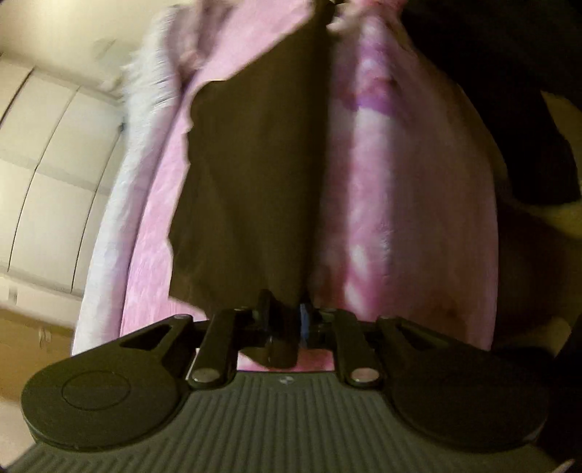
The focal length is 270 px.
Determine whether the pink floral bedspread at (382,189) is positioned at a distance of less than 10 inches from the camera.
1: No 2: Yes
2: Yes

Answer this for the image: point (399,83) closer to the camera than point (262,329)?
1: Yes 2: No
2: No

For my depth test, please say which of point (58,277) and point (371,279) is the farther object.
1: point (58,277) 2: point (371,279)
1: point (58,277)

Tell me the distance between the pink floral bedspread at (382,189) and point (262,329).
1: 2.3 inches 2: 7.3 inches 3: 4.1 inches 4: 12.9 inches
3: 4.1 inches

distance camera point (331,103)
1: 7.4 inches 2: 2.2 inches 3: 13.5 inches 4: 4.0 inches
1: 7.4 inches

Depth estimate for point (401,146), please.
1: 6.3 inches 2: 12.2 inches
1: 6.3 inches

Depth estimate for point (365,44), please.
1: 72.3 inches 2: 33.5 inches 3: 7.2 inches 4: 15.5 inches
3: 7.2 inches

